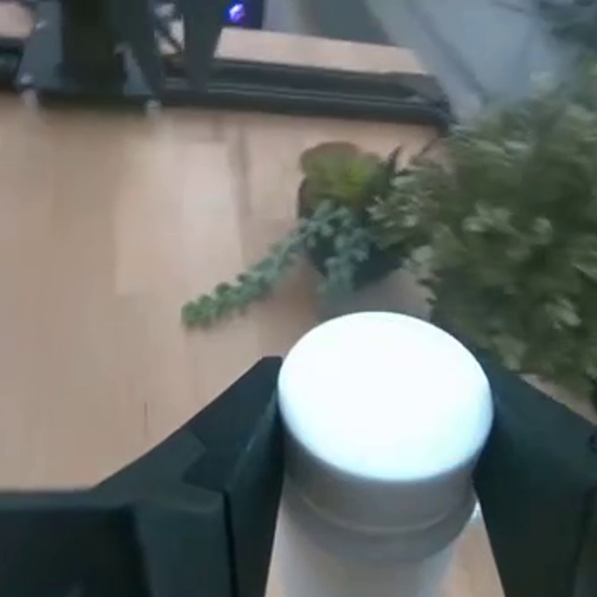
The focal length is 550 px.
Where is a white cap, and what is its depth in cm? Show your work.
Pixel: (384, 386)
Endpoints: (386, 312), (386, 532)
Apparent size = 532 - 312 = 220 px
Real size ≈ 3.8 cm
Depth = focal length · real size / apparent size = 550 · 3.8 / 220 = 9.5 cm
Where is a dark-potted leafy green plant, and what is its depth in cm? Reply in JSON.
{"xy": [571, 208], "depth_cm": 22.8}
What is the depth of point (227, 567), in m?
0.063
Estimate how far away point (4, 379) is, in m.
0.319
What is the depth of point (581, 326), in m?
0.243
